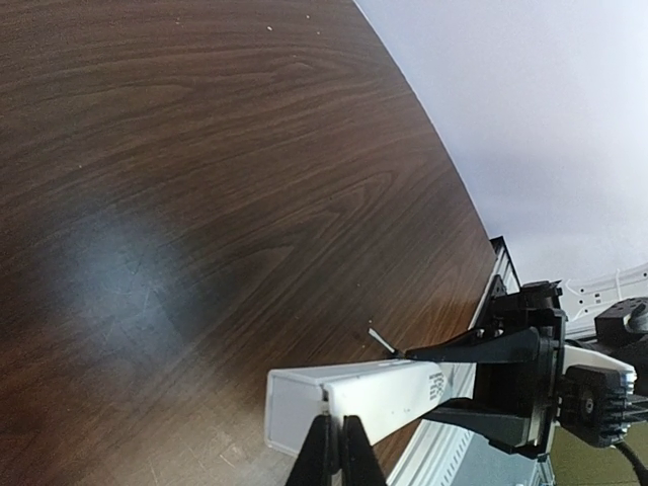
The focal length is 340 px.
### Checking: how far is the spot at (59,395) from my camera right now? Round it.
The camera is 16 centimeters from the spot at (59,395).

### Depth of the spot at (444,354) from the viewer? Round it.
Roughly 18 centimeters from the viewpoint.

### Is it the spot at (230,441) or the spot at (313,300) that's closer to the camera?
The spot at (230,441), by the look of it.

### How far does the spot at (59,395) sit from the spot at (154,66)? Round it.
Best guess: 29 centimeters.

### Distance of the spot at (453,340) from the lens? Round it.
The camera is 22 centimeters from the spot at (453,340).

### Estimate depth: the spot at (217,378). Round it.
Roughly 24 centimeters.

